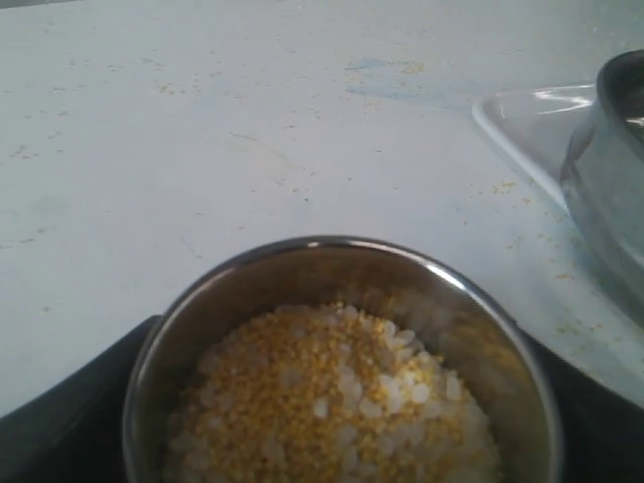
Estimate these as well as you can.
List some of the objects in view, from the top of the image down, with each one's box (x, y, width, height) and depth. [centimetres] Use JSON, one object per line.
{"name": "gray metal bowl", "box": [561, 50, 83, 253], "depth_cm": 19.5}
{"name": "white plastic tray", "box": [473, 85, 123, 123], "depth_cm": 29.8}

